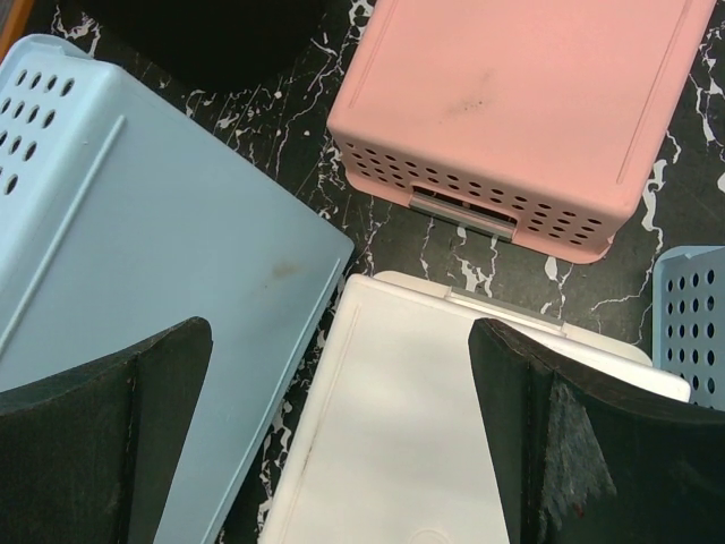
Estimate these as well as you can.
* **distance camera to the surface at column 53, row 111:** 16.6 cm
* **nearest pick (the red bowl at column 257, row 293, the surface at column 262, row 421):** Not in the image
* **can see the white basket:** 1
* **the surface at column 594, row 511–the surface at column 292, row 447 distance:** 21.7 cm
